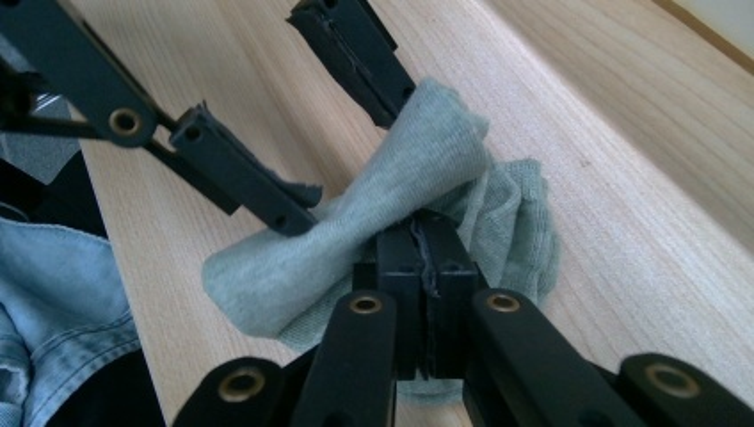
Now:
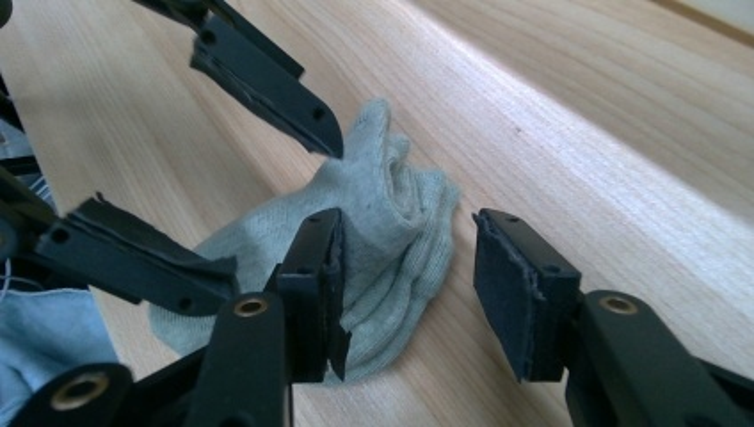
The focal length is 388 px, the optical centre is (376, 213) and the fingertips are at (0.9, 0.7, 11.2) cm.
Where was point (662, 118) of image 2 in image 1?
[730, 179]
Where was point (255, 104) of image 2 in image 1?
[354, 73]
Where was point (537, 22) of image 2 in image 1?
[621, 59]
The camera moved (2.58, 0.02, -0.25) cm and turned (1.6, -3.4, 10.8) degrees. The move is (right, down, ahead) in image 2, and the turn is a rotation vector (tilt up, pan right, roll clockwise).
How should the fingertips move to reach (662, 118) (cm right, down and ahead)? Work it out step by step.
Same point in image 1: (730, 179)
Lens distortion: small
With the camera's turn undone = (730, 179) rotated by (-1.6, 3.4, -10.8) degrees = (760, 117)
Disparity in x = 760 - 662 = 98 px
Pixels from centre = 760 - 376 = 384 px
Depth = (focal length * move right - pixels from centre * move ahead) / disparity = (388 * 2.58 - 384 * (-0.25)) / 98 = (1001.04 - (-96)) / 98 = 1097.04 / 98 = 11.2 cm
Right of the camera ~ 8.4 cm
Down from the camera ~ -2.8 cm
From the fingertips = (right, down, depth) - fingertips = (8.4, -2.8, 11.2) - (0.9, 0.7, 11.2) = (7.5, -3.5, 0.0) cm
Would closing now pinch that exact spot? no
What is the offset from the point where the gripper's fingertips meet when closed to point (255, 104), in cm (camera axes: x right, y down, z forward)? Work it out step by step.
Same point in image 1: (354, 73)
Lens distortion: small
With the camera's turn undone = (354, 73) rotated by (-1.6, 3.4, -10.8) degrees = (353, 90)
Disparity in x = 353 - 255 = 98 px
Pixels from centre = 353 - 376 = -23 px
Depth = (focal length * move right - pixels from centre * move ahead) / disparity = (388 * 2.58 - (-23) * (-0.25)) / 98 = (1001.04 - 5.75) / 98 = 995.29 / 98 = 10.2 cm
Right of the camera = (x - centre x) * depth / focal length = (255 - 376) * 10.2 / 388 = -3.2 cm
Down from the camera = (y - centre y) * depth / focal length = (104 - 213) * 10.2 / 388 = -2.9 cm
From the fingertips = (right, down, depth) - fingertips = (-3.2, -2.9, 10.2) - (0.9, 0.7, 11.2) = (-4.1, -3.6, -1.0) cm
Would closing now pinch that exact spot? no
